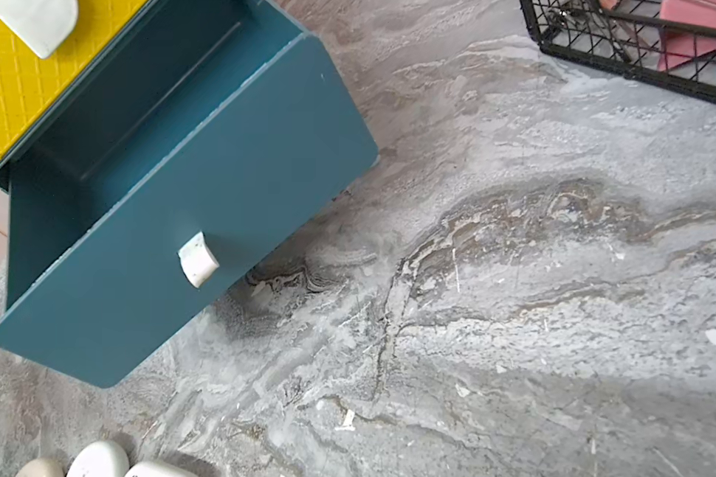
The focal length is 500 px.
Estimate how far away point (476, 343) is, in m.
0.241
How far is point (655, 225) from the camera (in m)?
0.220
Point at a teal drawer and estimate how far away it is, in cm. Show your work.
Location: (209, 135)
Endpoints: (10, 350), (309, 35)
Apparent span = sqrt((309 - 10)^2 + (350 - 35)^2) = 434 px
Actual span ≈ 18.0 cm
Distance = focal length * actual span / apparent span = 500 * 18.0 / 434 = 20.7 cm
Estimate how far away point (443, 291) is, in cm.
26.5
